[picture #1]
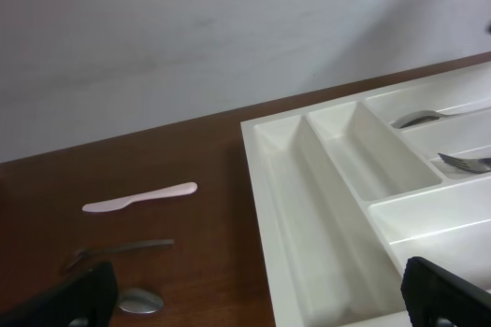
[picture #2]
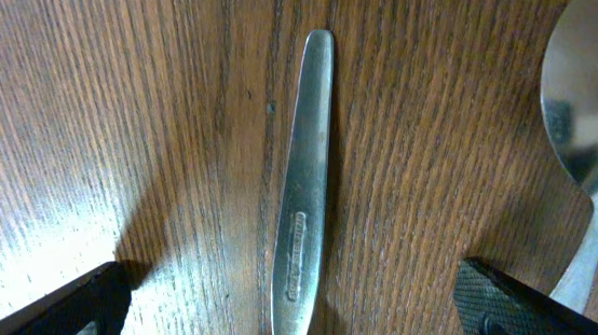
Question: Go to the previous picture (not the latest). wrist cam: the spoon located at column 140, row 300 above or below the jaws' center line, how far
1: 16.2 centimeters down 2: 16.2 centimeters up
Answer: 1

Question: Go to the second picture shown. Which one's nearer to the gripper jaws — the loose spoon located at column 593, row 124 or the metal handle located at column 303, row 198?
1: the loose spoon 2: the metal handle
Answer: 2

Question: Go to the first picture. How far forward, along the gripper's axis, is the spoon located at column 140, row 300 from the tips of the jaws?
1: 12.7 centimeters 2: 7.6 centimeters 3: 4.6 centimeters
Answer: 1

